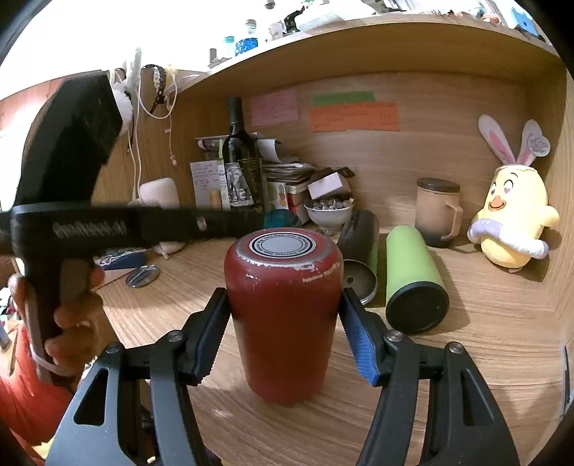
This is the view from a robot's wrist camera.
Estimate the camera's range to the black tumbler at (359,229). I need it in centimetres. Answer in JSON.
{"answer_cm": 30.6}
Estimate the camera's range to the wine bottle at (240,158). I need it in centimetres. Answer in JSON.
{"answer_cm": 40.0}
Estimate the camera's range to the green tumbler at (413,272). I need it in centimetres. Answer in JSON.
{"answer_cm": 18.4}
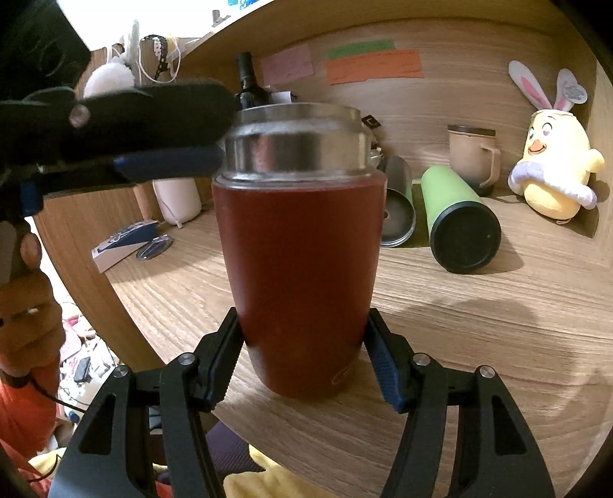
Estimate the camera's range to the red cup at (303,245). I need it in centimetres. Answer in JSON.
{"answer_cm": 6.3}
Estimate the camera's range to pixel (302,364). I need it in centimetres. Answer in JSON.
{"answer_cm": 8.8}
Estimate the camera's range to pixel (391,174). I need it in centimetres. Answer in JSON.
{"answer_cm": 25.5}
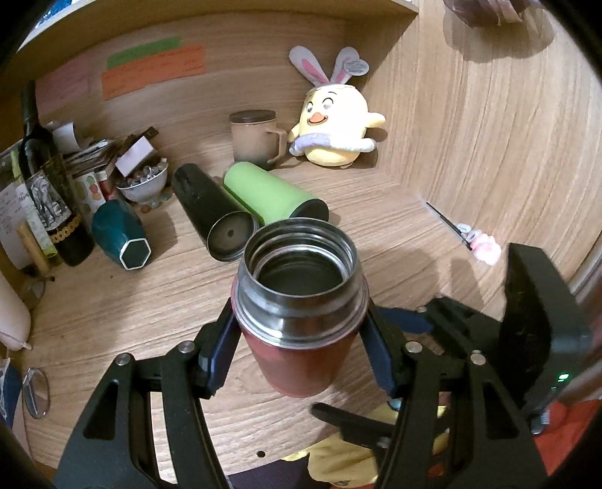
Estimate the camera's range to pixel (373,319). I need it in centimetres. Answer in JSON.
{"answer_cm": 9.2}
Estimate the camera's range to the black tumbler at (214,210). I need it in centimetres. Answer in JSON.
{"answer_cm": 24.0}
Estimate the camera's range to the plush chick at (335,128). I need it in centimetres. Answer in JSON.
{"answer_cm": 38.2}
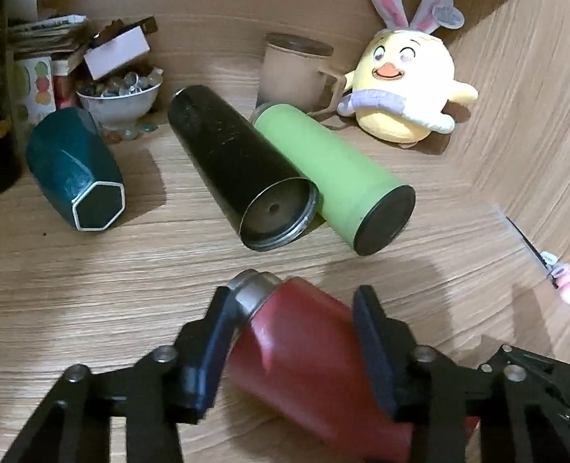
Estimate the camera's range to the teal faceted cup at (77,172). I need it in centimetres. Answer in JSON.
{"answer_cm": 17.4}
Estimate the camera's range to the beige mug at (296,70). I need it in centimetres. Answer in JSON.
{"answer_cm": 35.0}
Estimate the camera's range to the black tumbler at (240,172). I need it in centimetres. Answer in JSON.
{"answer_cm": 21.1}
